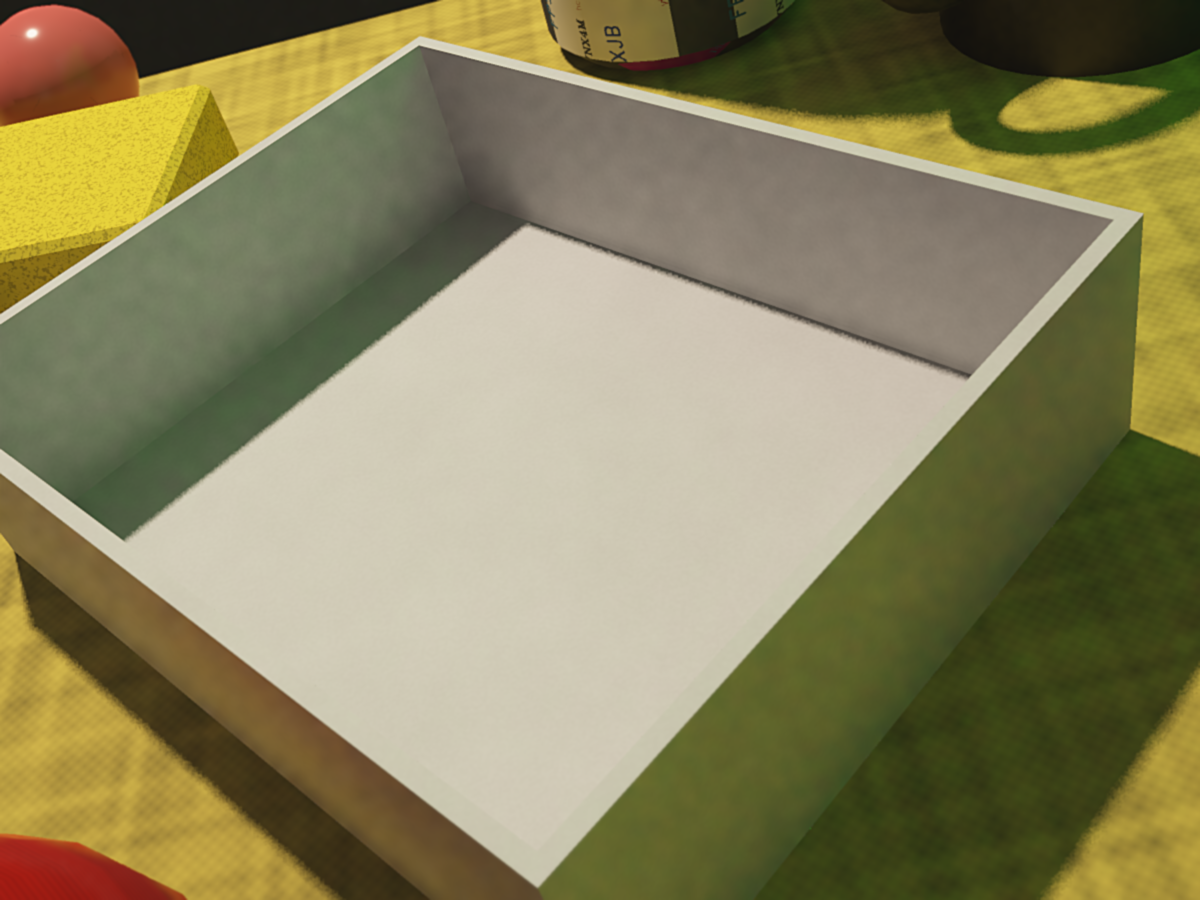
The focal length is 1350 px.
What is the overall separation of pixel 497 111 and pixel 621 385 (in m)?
0.074

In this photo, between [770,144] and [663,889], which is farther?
[770,144]

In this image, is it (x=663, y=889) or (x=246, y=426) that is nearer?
(x=663, y=889)

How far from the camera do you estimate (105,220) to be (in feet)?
1.010

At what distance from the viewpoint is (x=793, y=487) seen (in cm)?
23.6

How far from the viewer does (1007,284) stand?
0.227m

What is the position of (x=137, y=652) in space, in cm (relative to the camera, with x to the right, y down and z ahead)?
(-8.4, 3.7, 24.4)

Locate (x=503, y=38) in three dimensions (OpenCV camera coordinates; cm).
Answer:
(-2.8, -12.1, 39.8)

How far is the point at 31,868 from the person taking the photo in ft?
0.465

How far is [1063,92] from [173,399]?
21.2 cm

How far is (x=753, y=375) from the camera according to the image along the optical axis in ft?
0.853

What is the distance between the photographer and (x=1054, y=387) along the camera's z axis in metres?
0.201

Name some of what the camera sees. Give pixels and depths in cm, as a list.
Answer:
- ball [61,64]: 37.1 cm

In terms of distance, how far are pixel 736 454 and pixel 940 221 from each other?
0.054m

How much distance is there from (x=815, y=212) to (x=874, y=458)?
47 mm

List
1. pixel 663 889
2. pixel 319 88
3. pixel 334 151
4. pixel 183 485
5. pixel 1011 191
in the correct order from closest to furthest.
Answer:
1. pixel 663 889
2. pixel 1011 191
3. pixel 183 485
4. pixel 334 151
5. pixel 319 88

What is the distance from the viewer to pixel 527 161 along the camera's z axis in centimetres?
30.2

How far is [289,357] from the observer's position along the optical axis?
0.979 feet
